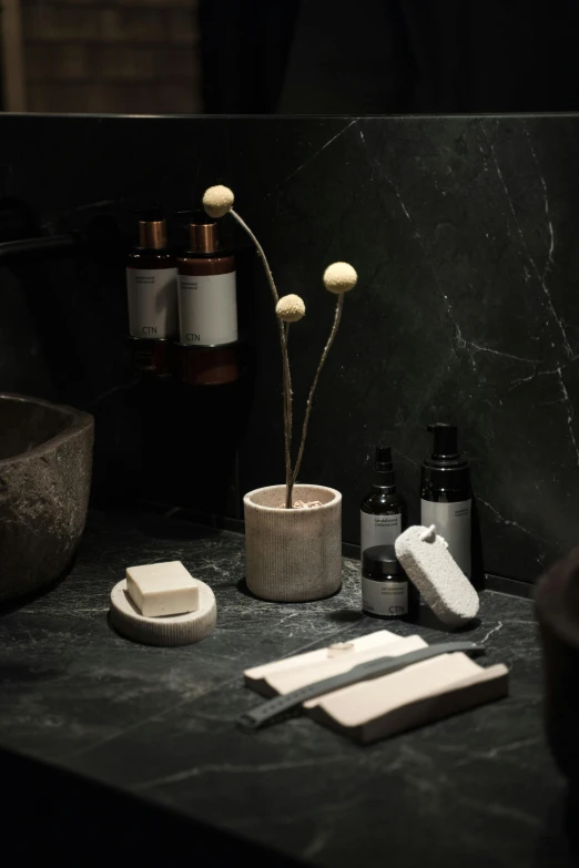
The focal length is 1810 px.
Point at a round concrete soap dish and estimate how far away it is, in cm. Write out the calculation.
Location: (165, 623)
Opposite edges: (111, 618), (214, 622)
Size in the image = √((214 - 111)² + (622 - 618)²) = 103 px
Actual size ≈ 9.5 cm
Depth = focal length × actual size / size in the image = 1810 × 9.5 / 103 = 166.9 cm
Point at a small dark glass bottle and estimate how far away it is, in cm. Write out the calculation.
Location: (151, 297)
Opposite edges: (151, 211), (155, 377)
Size in the image = √((155 - 151)² + (377 - 211)²) = 166 px
Actual size ≈ 17.3 cm
Depth = focal length × actual size / size in the image = 1810 × 17.3 / 166 = 188.6 cm
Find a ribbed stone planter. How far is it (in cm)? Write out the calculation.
Location: (293, 543)
Opposite edges: (294, 487), (294, 601)
Size in the image = 601 - 487 = 114 px
Actual size ≈ 11.0 cm
Depth = focal length × actual size / size in the image = 1810 × 11.0 / 114 = 174.6 cm
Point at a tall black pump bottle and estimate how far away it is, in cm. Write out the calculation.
Location: (448, 494)
Opposite edges: (438, 424), (465, 574)
Size in the image = √((465 - 438)² + (574 - 424)²) = 152 px
Actual size ≈ 14.7 cm
Depth = focal length × actual size / size in the image = 1810 × 14.7 / 152 = 175.0 cm
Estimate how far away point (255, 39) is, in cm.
186.9
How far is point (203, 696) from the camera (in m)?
1.562
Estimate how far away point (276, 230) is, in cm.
186.0
